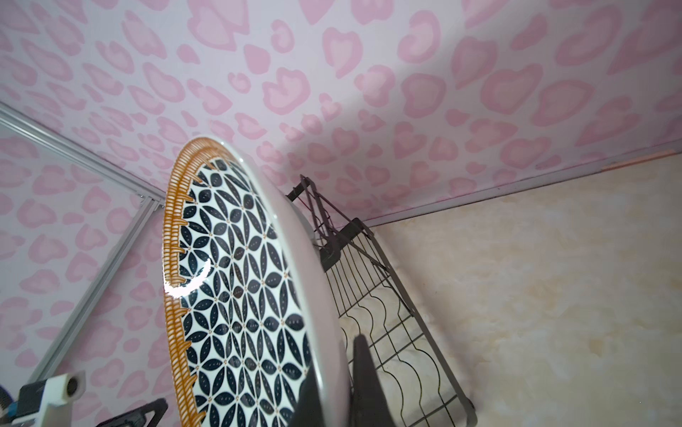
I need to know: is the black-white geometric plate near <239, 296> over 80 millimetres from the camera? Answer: Yes.
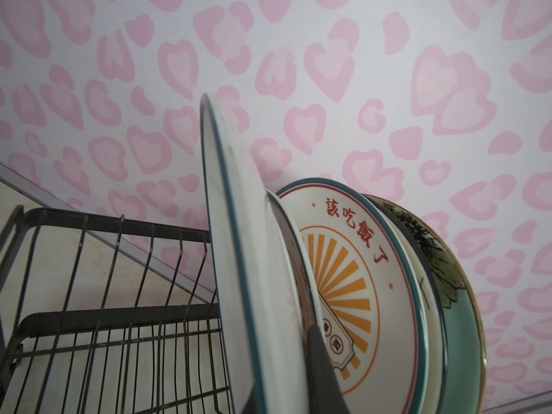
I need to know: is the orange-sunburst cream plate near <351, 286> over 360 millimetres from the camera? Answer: No.
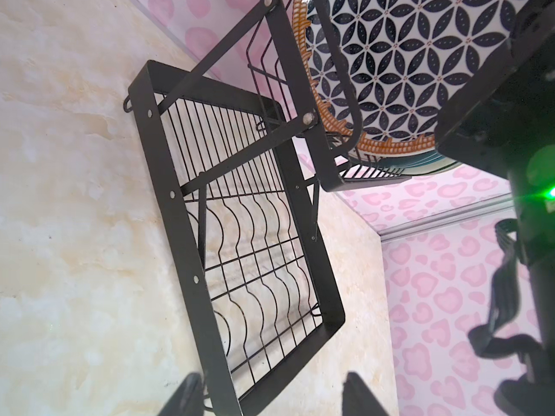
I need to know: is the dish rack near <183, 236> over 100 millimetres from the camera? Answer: Yes.
